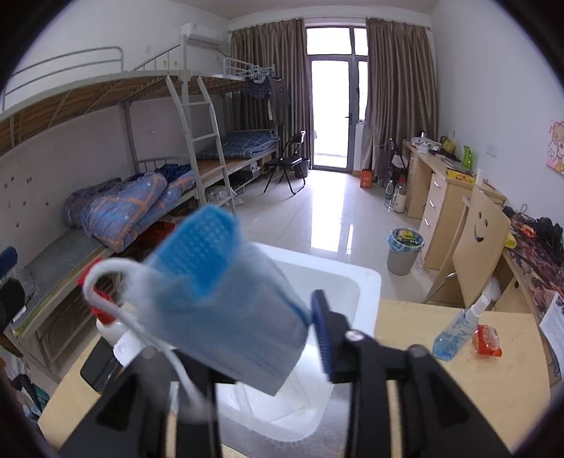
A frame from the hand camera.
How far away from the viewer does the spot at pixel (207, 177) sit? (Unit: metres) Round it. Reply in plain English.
From the lens, the spot at pixel (207, 177) is about 1.79 metres away.
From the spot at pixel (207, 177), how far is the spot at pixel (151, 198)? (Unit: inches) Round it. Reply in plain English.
The 3D distance between the spot at pixel (207, 177) and the spot at pixel (151, 198) comes to 27 inches.
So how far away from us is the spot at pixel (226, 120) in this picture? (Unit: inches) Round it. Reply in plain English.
The spot at pixel (226, 120) has a depth from the camera of 128 inches.
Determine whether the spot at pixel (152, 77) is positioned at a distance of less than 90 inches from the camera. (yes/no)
Yes.
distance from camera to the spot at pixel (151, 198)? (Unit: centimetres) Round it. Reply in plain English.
Measured from the camera, the spot at pixel (151, 198) is 118 centimetres away.
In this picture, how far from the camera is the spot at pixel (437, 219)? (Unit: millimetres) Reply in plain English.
In camera coordinates, the spot at pixel (437, 219) has a depth of 1214 millimetres.
